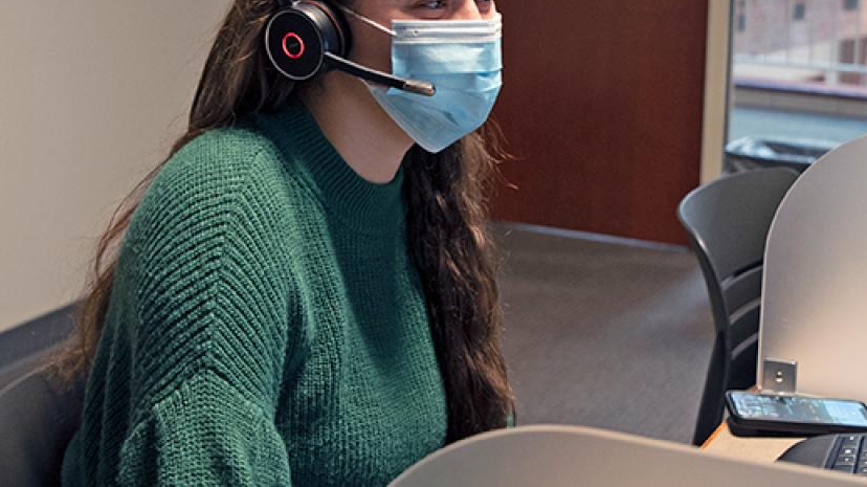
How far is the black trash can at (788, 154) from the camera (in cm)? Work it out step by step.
Edge pixels: (724, 147), (833, 148)
Physical span ≈ 32.0 cm
Apparent span = √((833 − 724)² + (148 − 147)²) = 109 px
Focal length ≈ 1460 px
Depth = focal length × physical span ÷ apparent span = 1460 × 32.0 ÷ 109 = 428.6 cm
